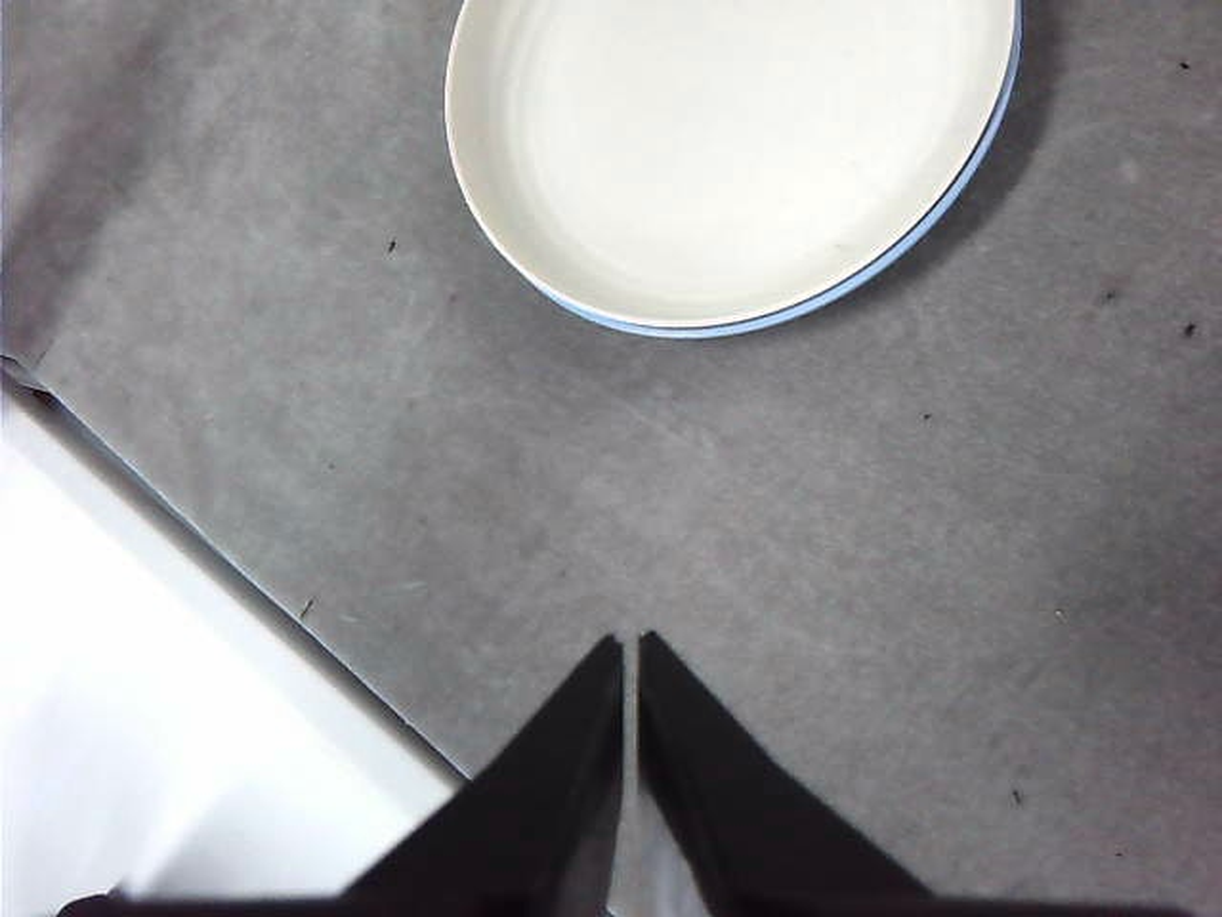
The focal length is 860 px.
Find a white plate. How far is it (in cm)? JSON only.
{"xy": [736, 144], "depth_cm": 32.2}
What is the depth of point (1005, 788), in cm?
25.3
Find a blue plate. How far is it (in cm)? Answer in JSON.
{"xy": [955, 191], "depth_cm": 26.7}
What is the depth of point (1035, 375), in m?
0.272
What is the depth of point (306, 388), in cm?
37.6
